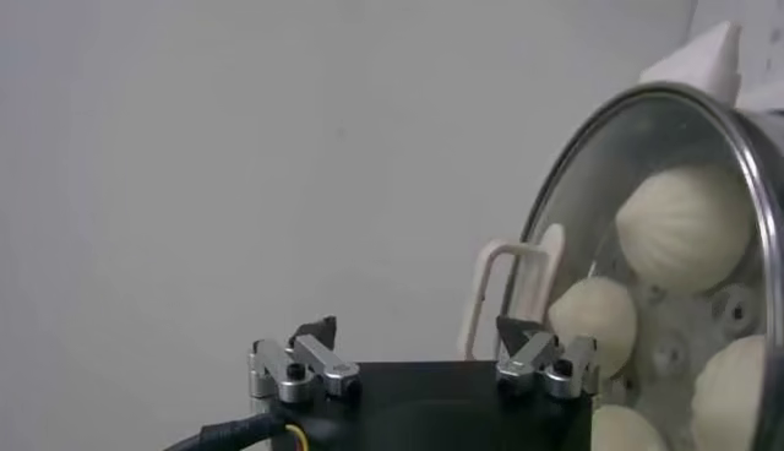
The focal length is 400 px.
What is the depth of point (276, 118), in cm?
58.8
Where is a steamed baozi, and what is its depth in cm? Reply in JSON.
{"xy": [728, 385], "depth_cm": 15.5}
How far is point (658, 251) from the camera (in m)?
0.233
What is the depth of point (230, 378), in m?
0.592
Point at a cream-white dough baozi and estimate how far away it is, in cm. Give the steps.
Position in the image: (684, 215)
Edge pixels: (671, 169), (701, 289)
Size in the image = √((701 − 671)² + (289 − 169)²) = 124 px
True size ≈ 7.2 cm
Distance = focal length × true size / size in the image = 400 × 7.2 / 124 = 23.2 cm
